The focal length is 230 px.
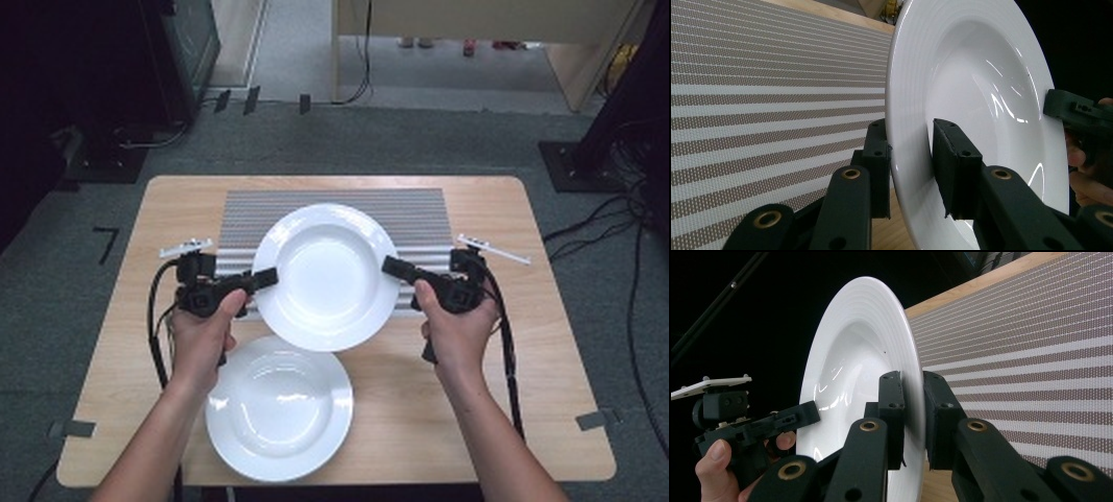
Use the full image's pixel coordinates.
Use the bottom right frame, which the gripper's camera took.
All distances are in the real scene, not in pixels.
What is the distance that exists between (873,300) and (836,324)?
7.6 cm

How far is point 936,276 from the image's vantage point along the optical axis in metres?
1.447

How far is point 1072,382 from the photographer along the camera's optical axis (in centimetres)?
21.6

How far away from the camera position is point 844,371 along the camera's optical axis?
0.212m

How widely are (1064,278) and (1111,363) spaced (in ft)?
0.462

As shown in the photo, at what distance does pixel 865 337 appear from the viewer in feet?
0.589

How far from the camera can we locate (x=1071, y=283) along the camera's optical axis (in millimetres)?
273

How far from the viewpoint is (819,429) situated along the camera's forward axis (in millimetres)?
235

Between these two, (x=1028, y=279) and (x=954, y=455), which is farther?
(x=1028, y=279)

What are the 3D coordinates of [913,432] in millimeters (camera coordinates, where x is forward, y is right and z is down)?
(90, 9, 22)

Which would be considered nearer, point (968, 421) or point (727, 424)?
point (968, 421)

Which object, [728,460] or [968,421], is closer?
[968,421]

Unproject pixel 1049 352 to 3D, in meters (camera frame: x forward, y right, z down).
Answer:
(0.247, 0.174, -0.027)

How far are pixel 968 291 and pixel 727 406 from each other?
0.418 metres

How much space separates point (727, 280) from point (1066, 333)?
1.244 meters

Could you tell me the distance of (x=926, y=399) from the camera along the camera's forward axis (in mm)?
87

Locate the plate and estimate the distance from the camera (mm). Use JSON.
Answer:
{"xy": [852, 362], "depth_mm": 201}

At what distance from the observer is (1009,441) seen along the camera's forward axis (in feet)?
0.757
